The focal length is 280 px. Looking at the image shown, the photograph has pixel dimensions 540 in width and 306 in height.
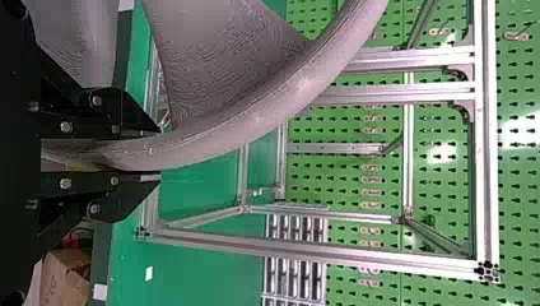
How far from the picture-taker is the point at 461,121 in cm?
104.1

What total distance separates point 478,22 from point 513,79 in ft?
3.242

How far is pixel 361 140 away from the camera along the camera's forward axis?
113.0 centimetres

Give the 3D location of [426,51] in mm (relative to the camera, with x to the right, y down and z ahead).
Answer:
(175, -118, 309)

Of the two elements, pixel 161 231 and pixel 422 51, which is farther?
pixel 161 231

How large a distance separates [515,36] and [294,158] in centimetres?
95.1

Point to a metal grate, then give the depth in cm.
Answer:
(294, 274), 99.2 cm

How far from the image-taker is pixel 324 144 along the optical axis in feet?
3.755

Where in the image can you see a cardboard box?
(68, 277)

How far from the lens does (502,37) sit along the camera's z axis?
40.68 inches

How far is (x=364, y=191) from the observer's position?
110.7cm

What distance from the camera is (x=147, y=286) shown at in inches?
16.26

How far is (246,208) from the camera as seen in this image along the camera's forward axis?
742mm

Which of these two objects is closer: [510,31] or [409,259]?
[409,259]

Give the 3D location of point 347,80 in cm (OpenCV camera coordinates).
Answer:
(32.1, -31.6, 116.3)

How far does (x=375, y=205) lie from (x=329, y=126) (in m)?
0.371

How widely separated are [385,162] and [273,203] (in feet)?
1.569

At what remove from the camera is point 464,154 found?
3.374ft

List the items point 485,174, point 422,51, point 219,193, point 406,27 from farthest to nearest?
point 406,27, point 219,193, point 422,51, point 485,174
